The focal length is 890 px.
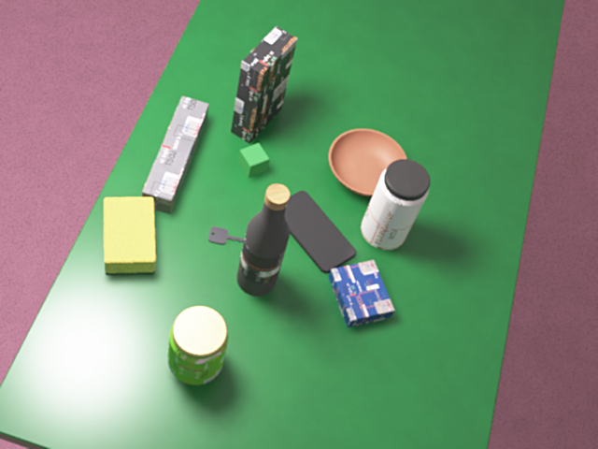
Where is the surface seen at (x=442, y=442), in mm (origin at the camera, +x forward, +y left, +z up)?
(1252, -201, -307)

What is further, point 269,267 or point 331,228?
point 331,228

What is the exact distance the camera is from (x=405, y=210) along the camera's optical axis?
1.304m

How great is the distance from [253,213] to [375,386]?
33.2 centimetres

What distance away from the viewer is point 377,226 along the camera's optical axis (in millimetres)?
1359

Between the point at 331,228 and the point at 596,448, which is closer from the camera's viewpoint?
the point at 331,228

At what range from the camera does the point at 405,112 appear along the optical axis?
1.567m

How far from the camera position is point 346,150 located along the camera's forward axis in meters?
1.488

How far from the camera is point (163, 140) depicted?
1.400 metres

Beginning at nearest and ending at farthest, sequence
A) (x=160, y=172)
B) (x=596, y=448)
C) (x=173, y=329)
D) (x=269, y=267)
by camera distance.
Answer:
(x=173, y=329) → (x=269, y=267) → (x=160, y=172) → (x=596, y=448)

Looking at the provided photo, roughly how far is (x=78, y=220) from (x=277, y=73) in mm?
1205

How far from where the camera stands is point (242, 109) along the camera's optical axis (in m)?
1.419

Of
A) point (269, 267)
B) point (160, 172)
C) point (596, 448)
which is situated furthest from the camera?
point (596, 448)

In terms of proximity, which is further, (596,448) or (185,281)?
(596,448)

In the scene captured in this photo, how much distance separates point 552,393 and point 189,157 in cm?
141.1

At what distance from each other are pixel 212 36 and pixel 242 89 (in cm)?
24.9

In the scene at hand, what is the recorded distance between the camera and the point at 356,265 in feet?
4.441

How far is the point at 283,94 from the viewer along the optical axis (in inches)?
58.50

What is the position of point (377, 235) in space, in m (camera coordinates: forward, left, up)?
(1.374, -0.122, -0.017)

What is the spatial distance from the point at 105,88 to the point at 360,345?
1.636 m

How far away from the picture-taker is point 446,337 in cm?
134.2

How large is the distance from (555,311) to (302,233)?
4.462ft

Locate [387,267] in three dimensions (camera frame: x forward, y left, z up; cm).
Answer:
(139.1, -13.8, -6.6)
